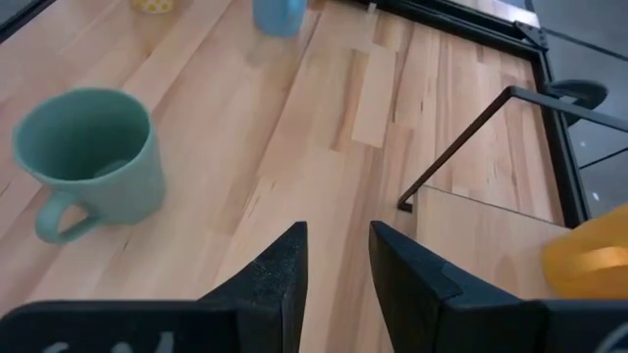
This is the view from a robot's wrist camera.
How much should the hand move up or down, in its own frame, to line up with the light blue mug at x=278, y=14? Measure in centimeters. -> up 11.6
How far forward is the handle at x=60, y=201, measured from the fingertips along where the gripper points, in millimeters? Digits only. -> 99
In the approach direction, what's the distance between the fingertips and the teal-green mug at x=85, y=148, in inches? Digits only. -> 6.9
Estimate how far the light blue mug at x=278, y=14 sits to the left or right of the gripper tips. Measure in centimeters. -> left 6.0
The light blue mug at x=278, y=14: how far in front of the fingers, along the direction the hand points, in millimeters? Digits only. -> 391
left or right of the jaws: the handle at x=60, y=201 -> left
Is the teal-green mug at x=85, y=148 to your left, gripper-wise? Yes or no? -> yes
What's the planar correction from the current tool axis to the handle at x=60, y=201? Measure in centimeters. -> left 18.4, down 3.4
